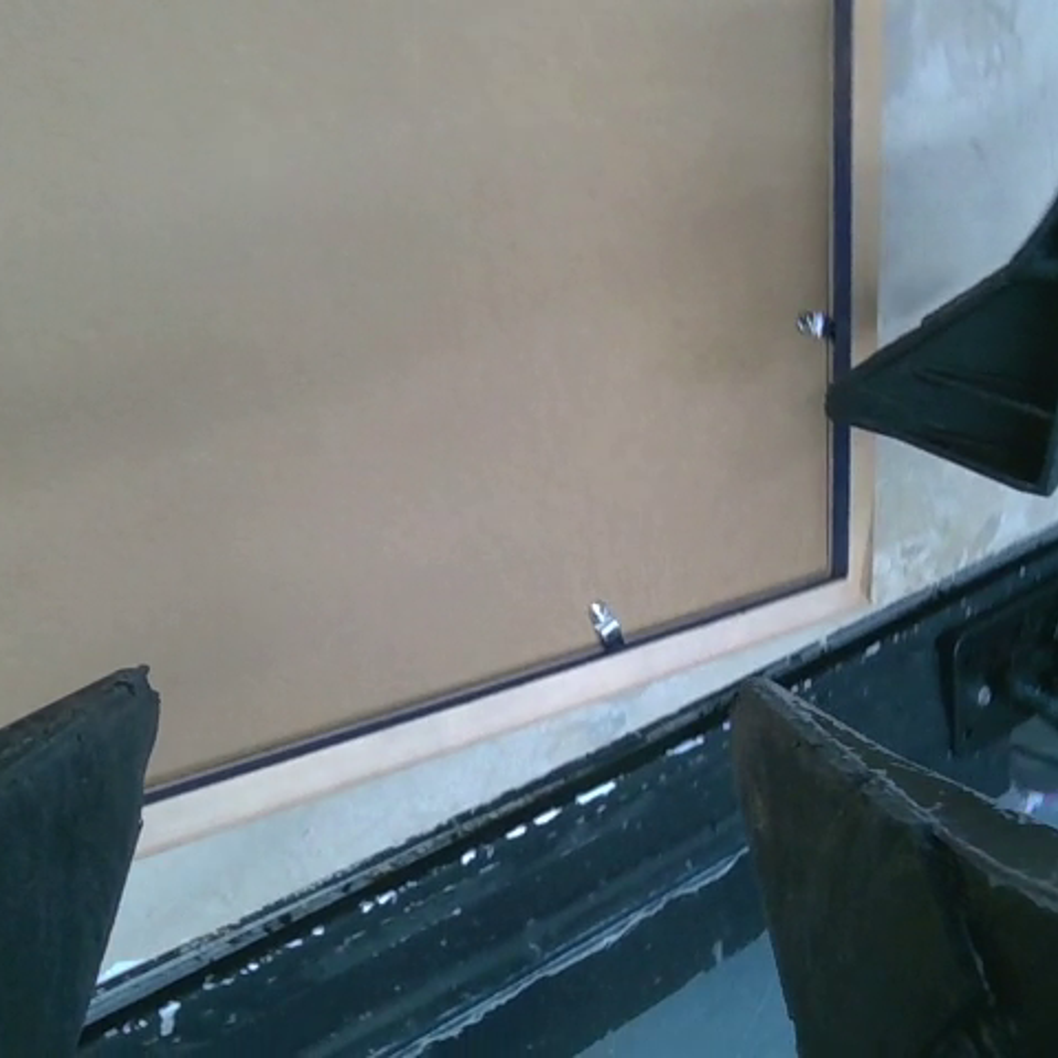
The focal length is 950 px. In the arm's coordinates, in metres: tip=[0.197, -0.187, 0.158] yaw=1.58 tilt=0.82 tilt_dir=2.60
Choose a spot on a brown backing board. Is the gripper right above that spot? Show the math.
Brown backing board: pixel (203, 340)
Where the gripper would land: (217, 545)
Gap right in the picture ~ -0.001 m
Gap up in the picture ~ 0.058 m
Picture right, in the arm's axes = (cos(yaw), sin(yaw)) = (cos(1.58), sin(1.58)) = (-0.009, 1.000)
Picture up, in the arm's axes = (-sin(yaw), cos(yaw)) = (-1.000, -0.009)
Move = gap right * picture right + gap up * picture up = -0.001 * (-0.009, 1.000) + 0.058 * (-1.000, -0.009) = (-0.058, -0.002) m
Goal = tip + move = (0.197, -0.187) + (-0.058, -0.002) = (0.139, -0.189) m
Distance to move = sqrt((-0.058)**2 + (-0.002)**2) = 0.058 m
Lined up (within 0.02 m)? 0.058 >= 0.02, so no
